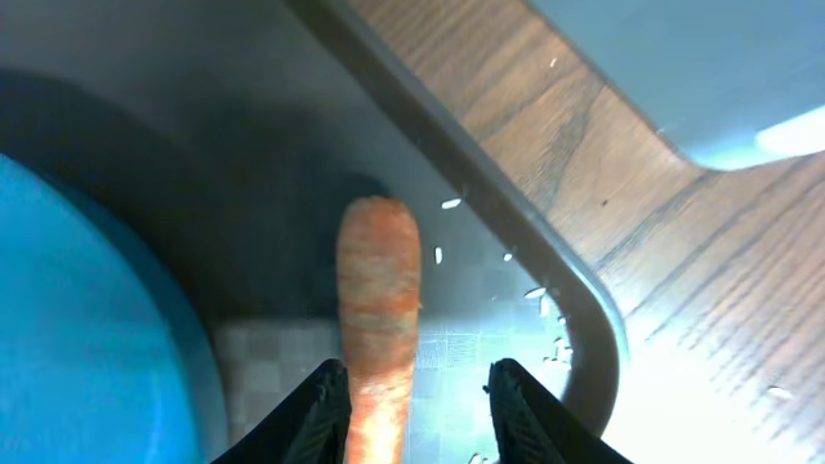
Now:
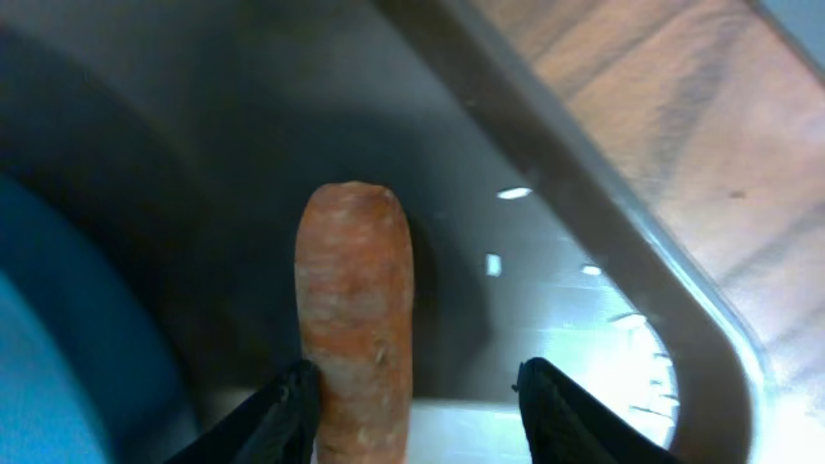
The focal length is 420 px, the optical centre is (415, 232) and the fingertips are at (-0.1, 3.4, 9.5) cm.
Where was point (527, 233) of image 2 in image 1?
[463, 232]
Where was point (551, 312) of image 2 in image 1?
[482, 290]
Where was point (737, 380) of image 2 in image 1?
[610, 338]
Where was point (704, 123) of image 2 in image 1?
[579, 153]
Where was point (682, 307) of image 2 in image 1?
[572, 285]
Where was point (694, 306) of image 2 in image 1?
[580, 285]
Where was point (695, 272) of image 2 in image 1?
[580, 261]
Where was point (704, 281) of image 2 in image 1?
[586, 267]
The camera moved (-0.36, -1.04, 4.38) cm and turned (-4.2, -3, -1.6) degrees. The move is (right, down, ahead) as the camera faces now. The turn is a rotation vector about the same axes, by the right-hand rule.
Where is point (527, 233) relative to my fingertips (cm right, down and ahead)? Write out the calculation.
Match in image 1: (463, 232)
Lens distortion: small
With the camera's turn undone = (463, 232) rotated by (4.2, 3, 1.6) degrees = (486, 203)
Disparity in x = 486 - 527 = -41 px
Pixels from centre = 486 - 415 = 71 px
Depth = (focal length · move right - pixels from centre · move ahead) / disparity = (420 · (-0.36) - 71 · 4.38) / (-41) = (-151.2 - 310.98) / (-41) = -462.18 / (-41) = 11.3 cm
Right of the camera = (x - centre x) · depth / focal length = (527 - 415) · 11.3 / 420 = 3.0 cm
Down from the camera = (y - centre y) · depth / focal length = (233 - 232) · 11.3 / 420 = 0.0 cm
From the fingertips = (right, down, depth) - fingertips = (3.0, 0.0, 11.3) - (-0.1, 3.4, 9.5) = (3.1, -3.4, 1.8) cm
Between the fingers? no
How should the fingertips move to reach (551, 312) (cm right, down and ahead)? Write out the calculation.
Match in image 1: (482, 290)
Lens distortion: small
With the camera's turn undone = (482, 290) rotated by (4.2, 3, 1.6) degrees = (503, 261)
Disparity in y = 261 - 312 = -51 px
Pixels from centre = 261 - 232 = 29 px
Depth = (focal length · move down - pixels from centre · move ahead) / disparity = (420 · (-1.04) - 29 · 4.38) / (-51) = (-436.8 - 127.02) / (-51) = -563.82 / (-51) = 11.1 cm
Right of the camera = (x - centre x) · depth / focal length = (551 - 415) · 11.1 / 420 = 3.6 cm
Down from the camera = (y - centre y) · depth / focal length = (312 - 232) · 11.1 / 420 = 2.1 cm
From the fingertips = (right, down, depth) - fingertips = (3.6, 2.1, 11.1) - (-0.1, 3.4, 9.5) = (3.7, -1.3, 1.6) cm
Between the fingers? no
